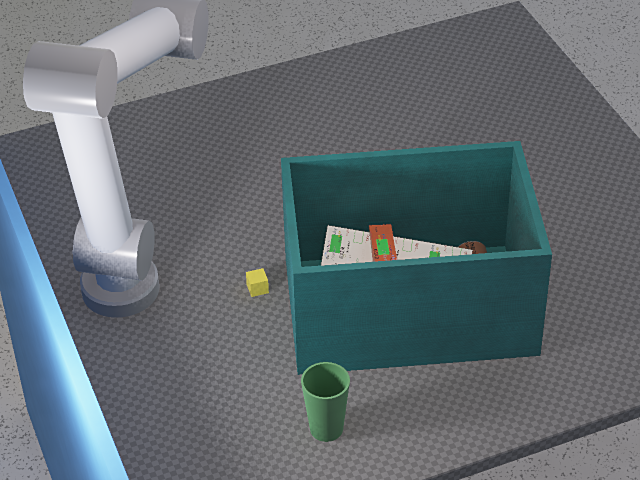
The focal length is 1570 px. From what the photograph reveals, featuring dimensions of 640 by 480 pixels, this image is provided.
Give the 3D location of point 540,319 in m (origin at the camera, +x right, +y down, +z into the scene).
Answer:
(0.336, 0.121, 2.382)

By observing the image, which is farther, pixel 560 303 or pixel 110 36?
pixel 560 303

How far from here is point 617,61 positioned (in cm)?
422.2

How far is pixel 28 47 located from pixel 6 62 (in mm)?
84

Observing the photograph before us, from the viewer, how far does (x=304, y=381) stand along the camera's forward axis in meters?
2.277

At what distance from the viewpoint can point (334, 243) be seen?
8.210 feet

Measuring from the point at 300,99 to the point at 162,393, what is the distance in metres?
0.747

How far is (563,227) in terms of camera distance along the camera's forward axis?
8.696 ft

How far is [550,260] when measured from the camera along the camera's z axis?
2.297 meters

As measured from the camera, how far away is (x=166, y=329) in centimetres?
249.6

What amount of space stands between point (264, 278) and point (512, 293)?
0.425 metres

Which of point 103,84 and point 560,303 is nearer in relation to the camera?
point 103,84

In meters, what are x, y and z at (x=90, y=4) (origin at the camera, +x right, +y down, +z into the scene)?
(-0.654, -0.671, 4.461)

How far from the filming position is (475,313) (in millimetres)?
2360

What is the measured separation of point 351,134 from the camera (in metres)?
2.840

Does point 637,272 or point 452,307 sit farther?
point 637,272

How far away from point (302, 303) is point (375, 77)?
0.773m

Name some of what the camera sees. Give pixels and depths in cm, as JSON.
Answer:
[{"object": "cup", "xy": [325, 399], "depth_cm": 224.1}]
